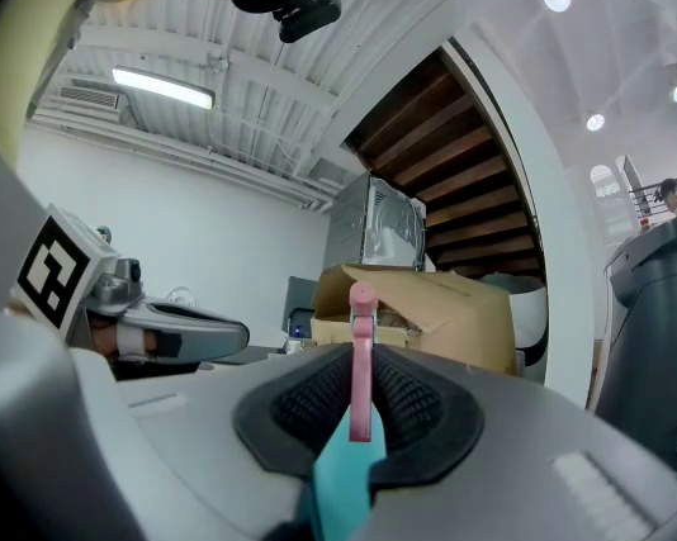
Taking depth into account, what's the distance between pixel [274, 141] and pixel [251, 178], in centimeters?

Approx. 54.7 centimeters

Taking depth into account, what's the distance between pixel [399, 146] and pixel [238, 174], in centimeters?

Approx. 196.6 centimeters

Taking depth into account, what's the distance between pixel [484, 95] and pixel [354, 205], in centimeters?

Approx. 148.5 centimeters

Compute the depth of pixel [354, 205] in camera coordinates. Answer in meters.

Approx. 1.174 meters

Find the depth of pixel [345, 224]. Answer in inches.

Approx. 48.5 inches

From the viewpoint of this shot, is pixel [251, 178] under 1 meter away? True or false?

False

